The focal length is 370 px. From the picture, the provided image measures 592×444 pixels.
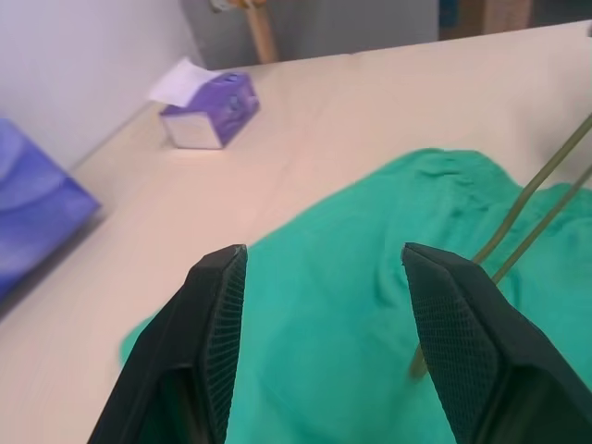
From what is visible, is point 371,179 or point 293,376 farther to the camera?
point 371,179

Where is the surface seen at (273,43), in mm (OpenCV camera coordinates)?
(-45, -361, 719)

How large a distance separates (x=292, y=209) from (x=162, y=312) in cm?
31.2

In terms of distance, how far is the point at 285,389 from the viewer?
0.743ft

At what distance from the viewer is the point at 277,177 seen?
42.9 cm

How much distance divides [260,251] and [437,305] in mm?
240

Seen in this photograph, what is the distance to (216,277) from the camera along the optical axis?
0.252 feet

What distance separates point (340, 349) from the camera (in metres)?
0.242

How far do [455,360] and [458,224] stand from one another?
0.241m

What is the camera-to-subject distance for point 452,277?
0.075 meters

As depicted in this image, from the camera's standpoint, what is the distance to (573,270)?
0.753ft

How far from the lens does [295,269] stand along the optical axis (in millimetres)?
291

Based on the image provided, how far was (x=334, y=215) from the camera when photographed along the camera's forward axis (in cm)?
32.2

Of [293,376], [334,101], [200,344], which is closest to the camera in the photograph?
[200,344]

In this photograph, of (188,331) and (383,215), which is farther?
(383,215)

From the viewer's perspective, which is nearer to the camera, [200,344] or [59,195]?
[200,344]

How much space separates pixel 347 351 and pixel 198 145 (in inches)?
15.05

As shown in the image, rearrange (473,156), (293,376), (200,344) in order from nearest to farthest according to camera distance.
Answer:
(200,344) → (293,376) → (473,156)

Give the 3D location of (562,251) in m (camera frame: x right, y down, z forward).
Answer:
(0.179, 0.018, 0.241)

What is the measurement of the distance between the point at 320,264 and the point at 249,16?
0.580 meters

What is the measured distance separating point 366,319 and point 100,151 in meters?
0.556

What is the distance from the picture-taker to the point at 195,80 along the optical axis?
20.58 inches

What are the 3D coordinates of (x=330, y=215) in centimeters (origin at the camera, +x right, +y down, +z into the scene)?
(3.0, -0.8, 32.3)
